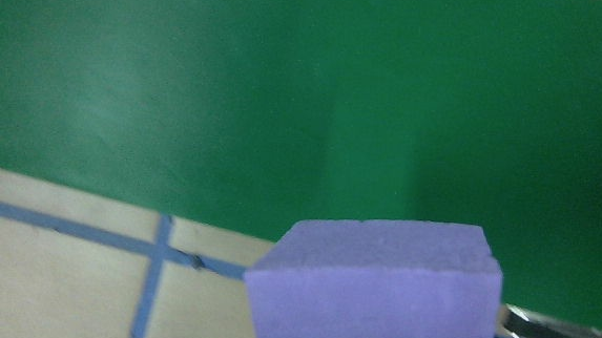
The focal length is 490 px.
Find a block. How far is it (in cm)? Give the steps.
Position in the image: (374, 312)
Edges: (252, 316), (495, 316)
Size in pixels = 495 - 252 = 243 px
Physical size: about 6.1 cm
Depth = focal length * physical size / size in pixels = 490 * 6.1 / 243 = 12.3 cm
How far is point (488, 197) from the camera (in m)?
0.226
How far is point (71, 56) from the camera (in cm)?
23.1
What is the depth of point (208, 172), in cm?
22.9
